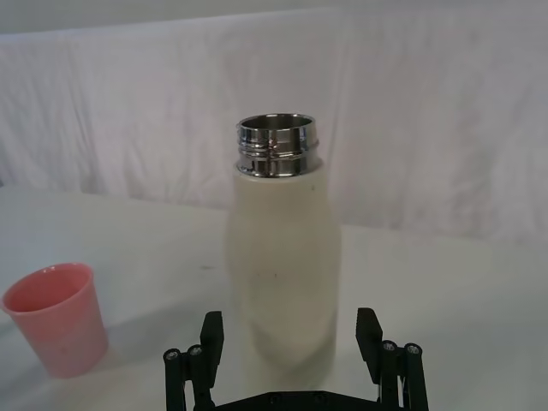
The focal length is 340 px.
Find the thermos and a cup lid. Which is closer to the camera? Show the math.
Thermos: pixel (282, 266), depth ≈ 16.3 cm
Cup lid: pixel (56, 318), depth ≈ 26.5 cm
Compare the depths: 16.3 < 26.5
Closer to the camera: thermos
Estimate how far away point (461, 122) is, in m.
0.476
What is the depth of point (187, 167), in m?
0.660
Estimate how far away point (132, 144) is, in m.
0.682
